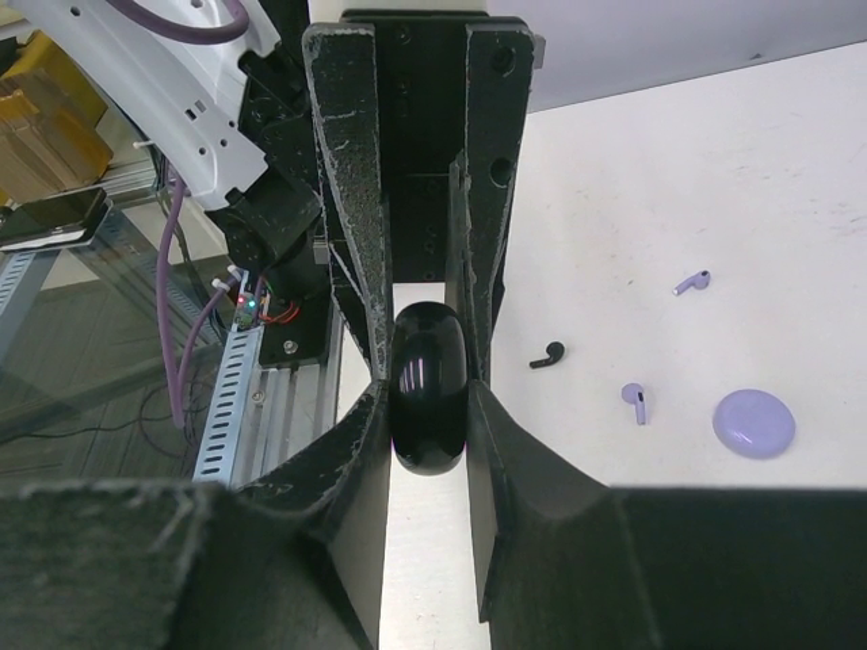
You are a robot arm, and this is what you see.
The tiny black earbud at (556, 348) sits on which side of the fingers, left or right? Answer in a sentence. For the tiny black earbud at (556, 348), it's right.
Left/right offset of the purple earbud at (699, 280) with respect to the end effector? Use mm. Tell me briefly. 227 millimetres right, more or less.
fingertips to the purple earbud at (699, 280), forward component along the approach axis only? Use mm. Tell me briefly. The purple earbud at (699, 280): 236 millimetres.
